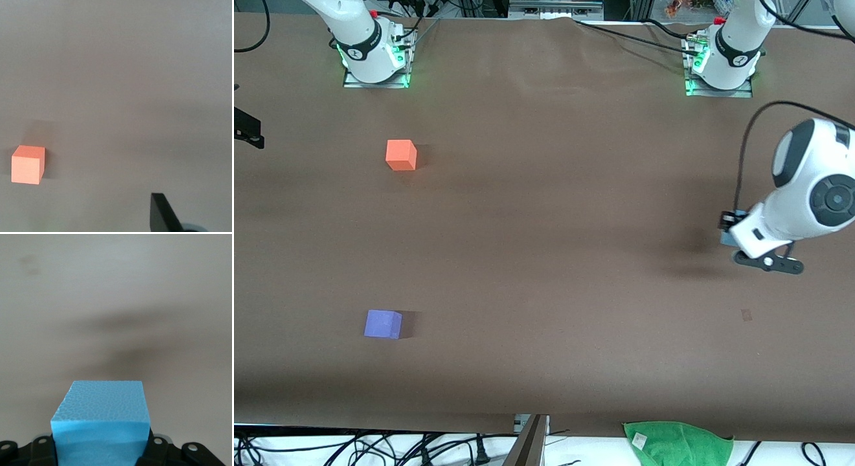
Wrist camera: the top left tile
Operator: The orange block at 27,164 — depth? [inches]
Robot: roughly 21.8 in
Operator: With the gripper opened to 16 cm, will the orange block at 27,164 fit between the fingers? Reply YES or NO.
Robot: YES
